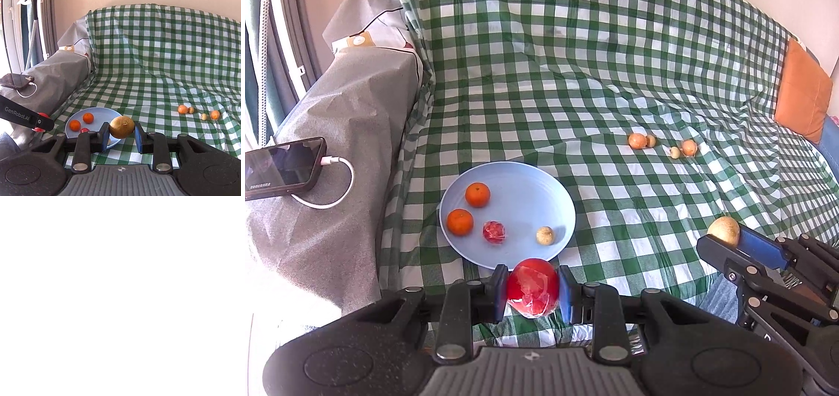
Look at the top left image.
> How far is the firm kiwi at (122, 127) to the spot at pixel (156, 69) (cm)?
65.1 centimetres
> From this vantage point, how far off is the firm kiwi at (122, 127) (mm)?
134 millimetres
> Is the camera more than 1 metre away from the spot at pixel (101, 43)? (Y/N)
N
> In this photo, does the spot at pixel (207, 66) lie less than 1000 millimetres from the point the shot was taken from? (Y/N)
Y
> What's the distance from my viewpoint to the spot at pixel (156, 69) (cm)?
72.9 centimetres
